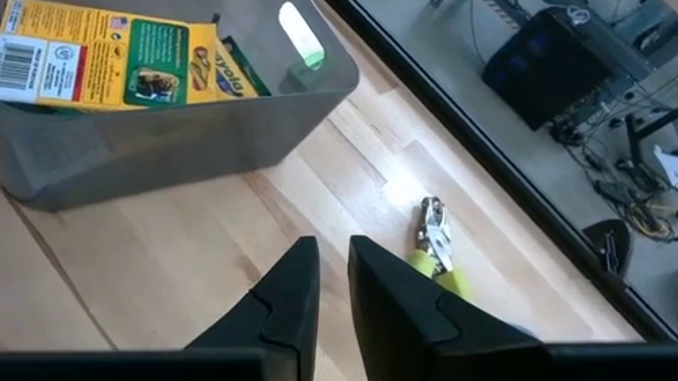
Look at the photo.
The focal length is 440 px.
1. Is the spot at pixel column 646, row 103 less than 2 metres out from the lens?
No.
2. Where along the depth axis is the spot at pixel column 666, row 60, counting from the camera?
About 2.39 metres from the camera.
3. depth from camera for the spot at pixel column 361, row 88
0.41 metres.
